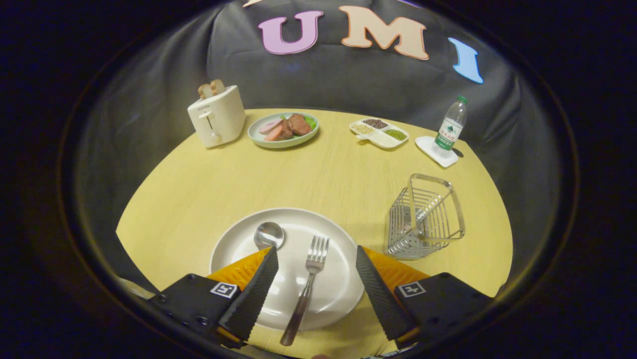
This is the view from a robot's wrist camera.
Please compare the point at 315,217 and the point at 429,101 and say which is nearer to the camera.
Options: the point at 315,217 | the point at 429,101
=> the point at 315,217
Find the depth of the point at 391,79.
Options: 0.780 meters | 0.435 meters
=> 0.435 meters
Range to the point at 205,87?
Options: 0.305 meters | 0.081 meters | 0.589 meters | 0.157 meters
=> 0.305 meters
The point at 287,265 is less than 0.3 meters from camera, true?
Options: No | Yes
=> Yes
